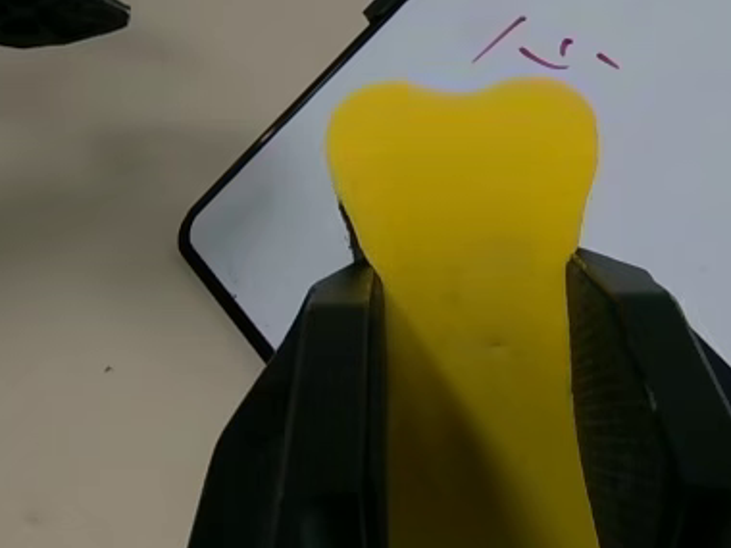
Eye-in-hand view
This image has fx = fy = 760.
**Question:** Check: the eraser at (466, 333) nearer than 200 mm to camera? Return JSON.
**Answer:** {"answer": true}

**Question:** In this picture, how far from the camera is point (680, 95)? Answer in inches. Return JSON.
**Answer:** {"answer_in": 7.6}

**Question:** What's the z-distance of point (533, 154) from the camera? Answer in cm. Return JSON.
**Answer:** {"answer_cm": 9.7}

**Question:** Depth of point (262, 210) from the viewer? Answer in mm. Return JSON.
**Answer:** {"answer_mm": 244}

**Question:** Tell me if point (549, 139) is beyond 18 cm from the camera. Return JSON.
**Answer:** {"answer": false}

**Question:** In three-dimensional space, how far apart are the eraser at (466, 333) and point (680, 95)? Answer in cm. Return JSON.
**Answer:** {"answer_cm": 13.5}

